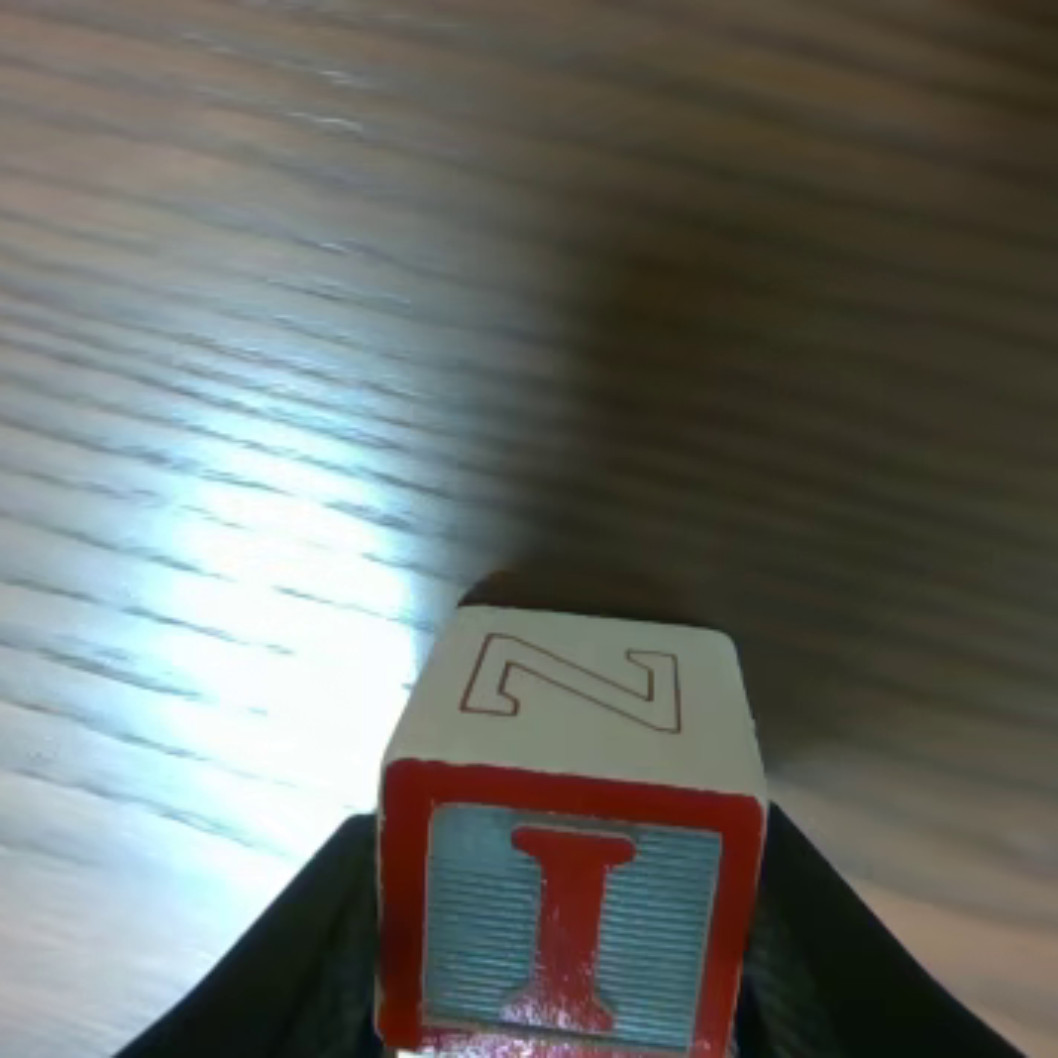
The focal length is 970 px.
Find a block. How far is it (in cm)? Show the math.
Pixel: (575, 806)
Opposite edges: (377, 826), (759, 859)
Apparent span = sqrt((759 - 377)^2 + (859 - 826)^2) = 383 px
True span ≈ 2.9 cm
Distance = focal length * true span / apparent span = 970 * 2.9 / 383 = 7.3 cm
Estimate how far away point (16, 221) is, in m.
0.09
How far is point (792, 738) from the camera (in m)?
0.11
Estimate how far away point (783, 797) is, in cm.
10.8
